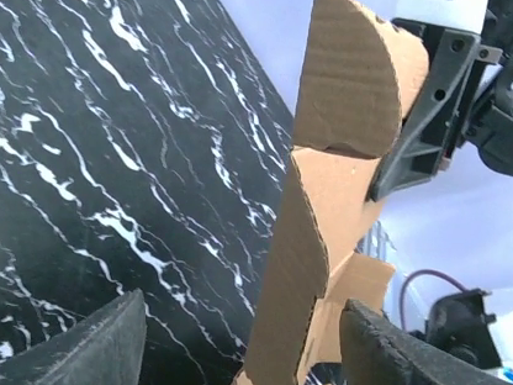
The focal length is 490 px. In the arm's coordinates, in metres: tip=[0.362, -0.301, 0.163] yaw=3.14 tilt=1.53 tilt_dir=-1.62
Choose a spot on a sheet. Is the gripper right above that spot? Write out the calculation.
Sheet: pixel (318, 231)
Where the gripper would land: (239, 307)
Error right in the picture: about -0.004 m
Error up in the picture: about 0.014 m
Picture right, in the arm's axes = (cos(yaw), sin(yaw)) = (cos(3.14), sin(3.14)) = (-1.000, 0.002)
Picture up, in the arm's axes = (-sin(yaw), cos(yaw)) = (-0.002, -1.000)
Move = error right * picture right + error up * picture up = -0.004 * (-1.000, 0.002) + 0.014 * (-0.002, -1.000) = (0.004, -0.014) m
Target = tip + move = (0.362, -0.301) + (0.004, -0.014) = (0.366, -0.315) m
Distance to move = sqrt(0.004^2 + (-0.014)^2) = 0.015 m
Lined up (within 0.02 m)? 0.015 < 0.02, so yes
